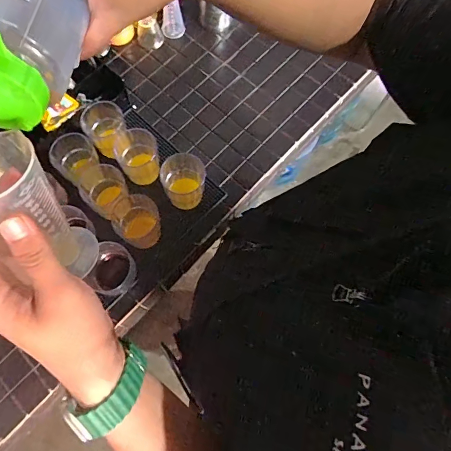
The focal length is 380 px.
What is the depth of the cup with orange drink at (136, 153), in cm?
73.1
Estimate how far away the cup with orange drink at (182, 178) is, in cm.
72.2
